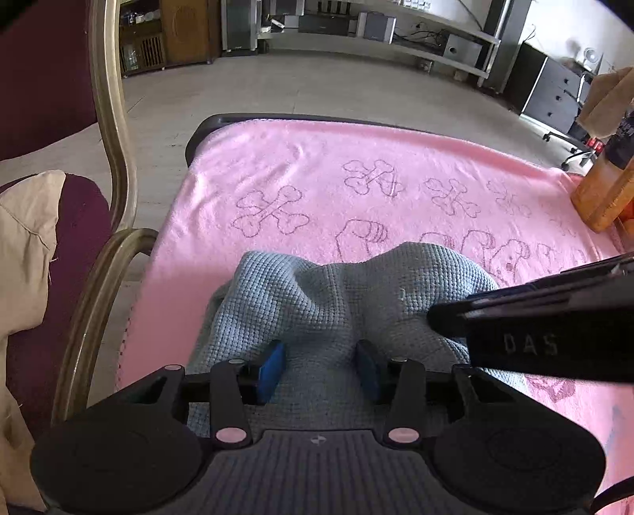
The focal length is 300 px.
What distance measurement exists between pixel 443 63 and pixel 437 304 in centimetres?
235.6

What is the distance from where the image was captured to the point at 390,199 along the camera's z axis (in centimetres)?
28.1

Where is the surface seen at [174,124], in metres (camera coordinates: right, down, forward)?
(-0.634, -0.676, 1.046)

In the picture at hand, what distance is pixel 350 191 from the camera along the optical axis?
0.279 m

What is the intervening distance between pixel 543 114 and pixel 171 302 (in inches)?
100.60

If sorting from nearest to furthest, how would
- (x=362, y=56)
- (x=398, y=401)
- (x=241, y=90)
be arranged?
(x=398, y=401)
(x=241, y=90)
(x=362, y=56)

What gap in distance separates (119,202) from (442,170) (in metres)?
0.364

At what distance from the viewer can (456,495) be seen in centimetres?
4.0

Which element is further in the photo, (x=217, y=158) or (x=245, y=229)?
(x=217, y=158)

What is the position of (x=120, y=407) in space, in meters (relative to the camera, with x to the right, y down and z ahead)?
(-0.054, 0.035, 0.060)

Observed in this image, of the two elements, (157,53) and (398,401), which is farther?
(157,53)

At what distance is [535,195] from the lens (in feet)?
1.075

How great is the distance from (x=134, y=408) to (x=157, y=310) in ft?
0.490

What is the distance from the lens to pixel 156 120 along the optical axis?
3.508ft

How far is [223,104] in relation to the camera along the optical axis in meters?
1.153

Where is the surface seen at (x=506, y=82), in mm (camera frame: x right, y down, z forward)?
(1446, -1523, 1545)

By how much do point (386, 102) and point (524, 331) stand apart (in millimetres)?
1555

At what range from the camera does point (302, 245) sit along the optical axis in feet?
0.780

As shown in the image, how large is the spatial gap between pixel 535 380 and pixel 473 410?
0.200m

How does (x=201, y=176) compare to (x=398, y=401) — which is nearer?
(x=398, y=401)

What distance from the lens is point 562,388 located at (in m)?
0.188

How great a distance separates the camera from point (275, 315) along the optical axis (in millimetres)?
149

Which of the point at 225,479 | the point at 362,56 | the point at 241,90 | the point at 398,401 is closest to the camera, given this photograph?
the point at 225,479
